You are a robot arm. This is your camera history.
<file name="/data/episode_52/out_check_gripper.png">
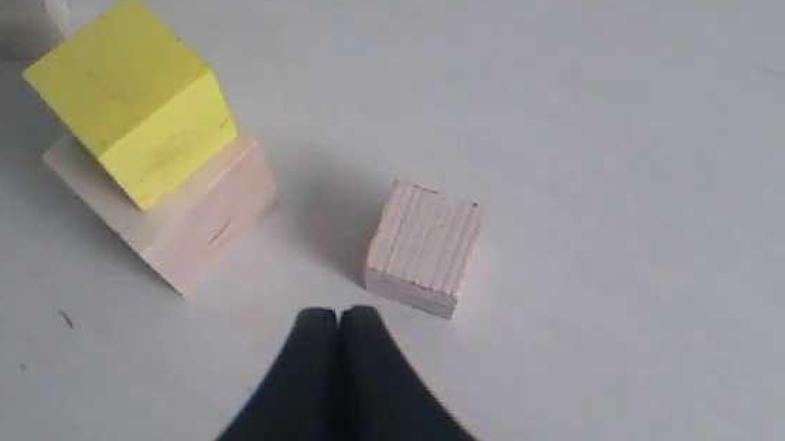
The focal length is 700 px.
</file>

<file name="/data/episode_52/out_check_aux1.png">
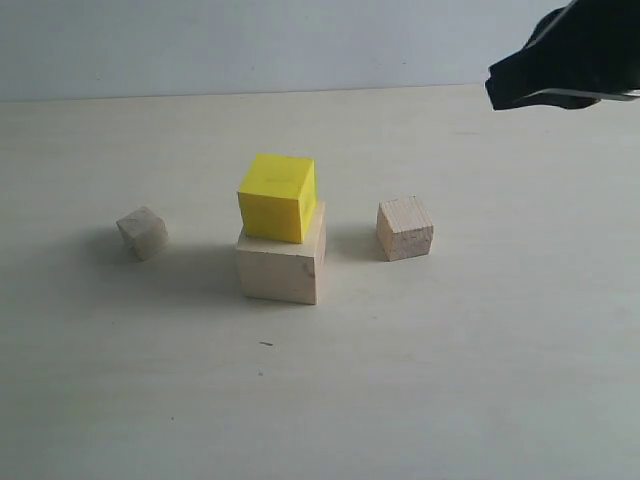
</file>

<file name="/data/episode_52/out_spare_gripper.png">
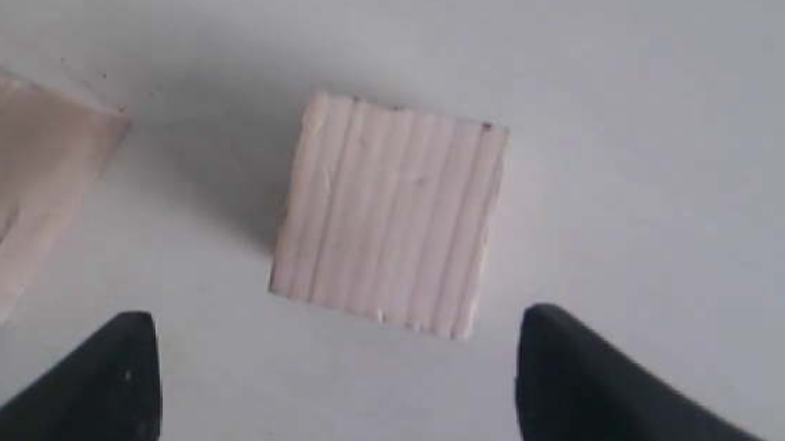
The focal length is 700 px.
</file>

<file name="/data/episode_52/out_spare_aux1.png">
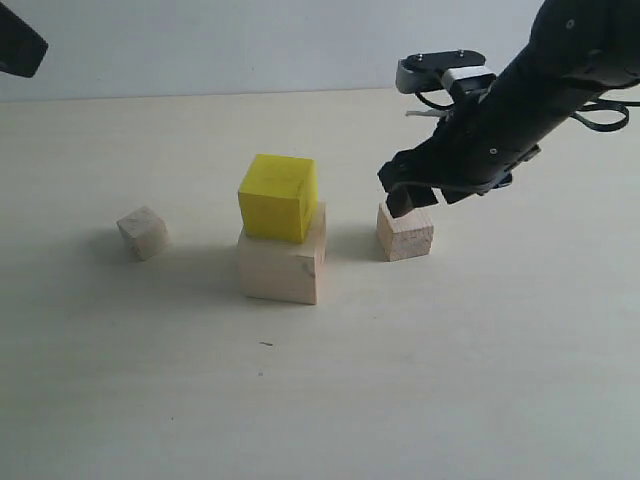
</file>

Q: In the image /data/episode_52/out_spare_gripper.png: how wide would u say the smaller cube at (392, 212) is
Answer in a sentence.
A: Width-wise, the smaller cube at (392, 212) comes in at 5 centimetres.
